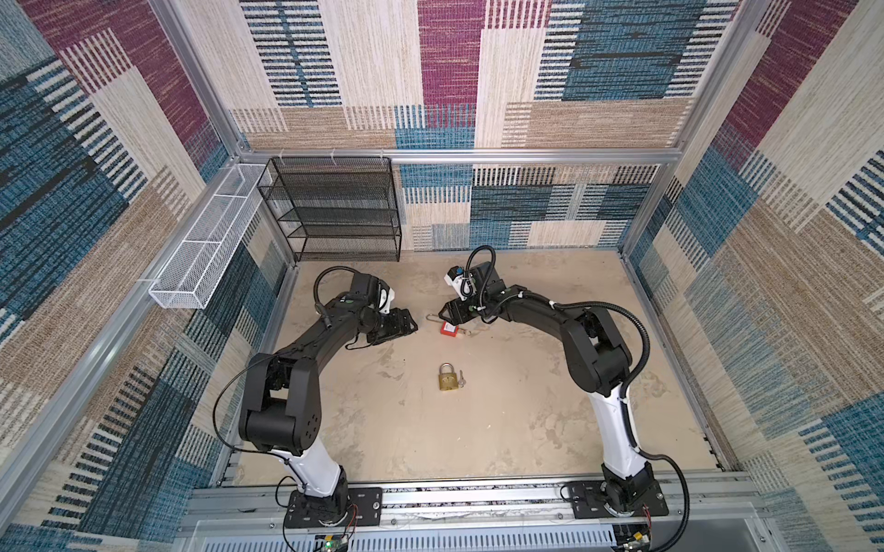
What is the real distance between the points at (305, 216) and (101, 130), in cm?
55.9
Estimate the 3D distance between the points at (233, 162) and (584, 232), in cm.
111.0
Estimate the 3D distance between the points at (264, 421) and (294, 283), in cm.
78.0
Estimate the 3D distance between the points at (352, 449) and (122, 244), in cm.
61.3
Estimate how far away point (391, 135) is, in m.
0.946
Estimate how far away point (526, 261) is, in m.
1.220
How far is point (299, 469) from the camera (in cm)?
54.1
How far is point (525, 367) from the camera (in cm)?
94.9
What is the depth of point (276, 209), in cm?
111.7
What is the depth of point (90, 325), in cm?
55.6
